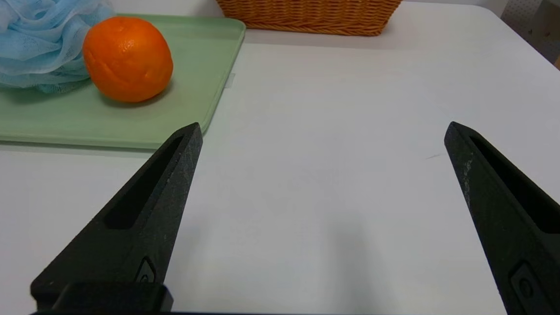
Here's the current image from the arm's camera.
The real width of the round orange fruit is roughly seven centimetres.
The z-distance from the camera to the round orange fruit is twenty-seven centimetres.
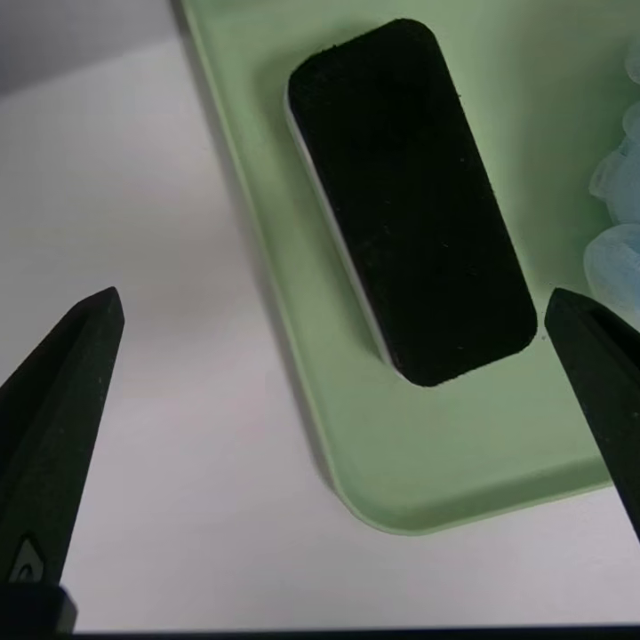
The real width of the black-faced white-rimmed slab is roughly six centimetres.
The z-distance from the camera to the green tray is twenty-five centimetres.
